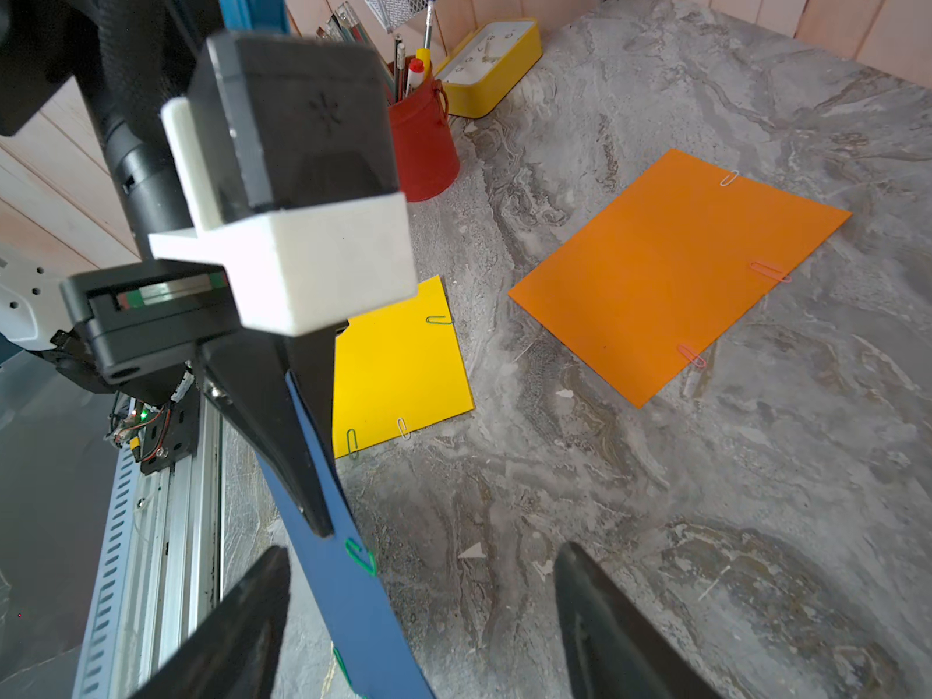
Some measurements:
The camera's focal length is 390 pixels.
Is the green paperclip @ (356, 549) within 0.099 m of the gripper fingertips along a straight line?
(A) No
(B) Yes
B
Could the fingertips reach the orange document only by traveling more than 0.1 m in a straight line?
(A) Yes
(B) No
A
